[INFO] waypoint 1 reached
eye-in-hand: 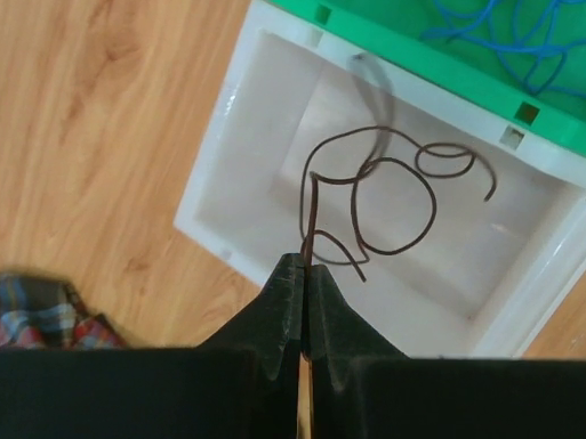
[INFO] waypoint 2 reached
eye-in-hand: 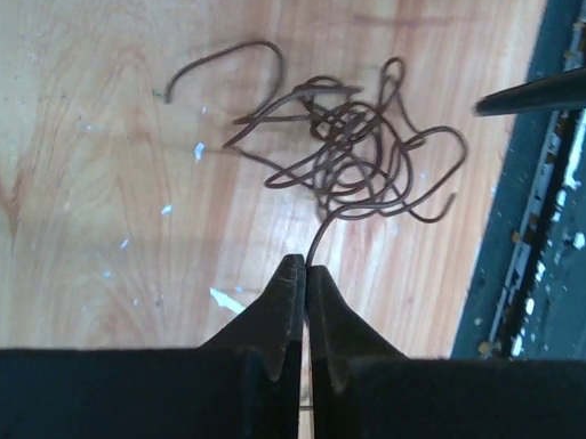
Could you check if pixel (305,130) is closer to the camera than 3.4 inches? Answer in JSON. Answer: {"answer": false}
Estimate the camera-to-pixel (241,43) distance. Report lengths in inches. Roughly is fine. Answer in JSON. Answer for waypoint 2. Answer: {"answer_in": 7}
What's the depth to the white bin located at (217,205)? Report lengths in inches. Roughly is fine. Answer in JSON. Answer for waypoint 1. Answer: {"answer_in": 10}
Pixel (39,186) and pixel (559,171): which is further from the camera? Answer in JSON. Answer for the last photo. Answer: {"answer": "pixel (559,171)"}
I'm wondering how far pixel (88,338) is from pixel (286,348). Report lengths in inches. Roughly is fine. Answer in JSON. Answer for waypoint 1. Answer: {"answer_in": 14}
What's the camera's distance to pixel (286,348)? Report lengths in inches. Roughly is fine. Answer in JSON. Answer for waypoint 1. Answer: {"answer_in": 3}
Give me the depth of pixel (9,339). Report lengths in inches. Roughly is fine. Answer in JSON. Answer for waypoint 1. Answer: {"answer_in": 16}
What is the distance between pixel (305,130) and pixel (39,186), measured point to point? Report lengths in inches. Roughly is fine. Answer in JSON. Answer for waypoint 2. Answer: {"answer_in": 4}
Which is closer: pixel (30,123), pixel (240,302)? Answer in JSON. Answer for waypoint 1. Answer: {"answer": "pixel (240,302)"}
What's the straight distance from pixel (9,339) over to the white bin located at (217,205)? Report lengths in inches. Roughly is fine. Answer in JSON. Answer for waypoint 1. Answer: {"answer_in": 10}
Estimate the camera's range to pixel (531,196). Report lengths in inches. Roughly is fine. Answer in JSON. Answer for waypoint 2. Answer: {"answer_in": 10}
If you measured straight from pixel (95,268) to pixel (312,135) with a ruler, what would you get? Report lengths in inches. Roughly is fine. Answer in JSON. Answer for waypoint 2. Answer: {"answer_in": 4}
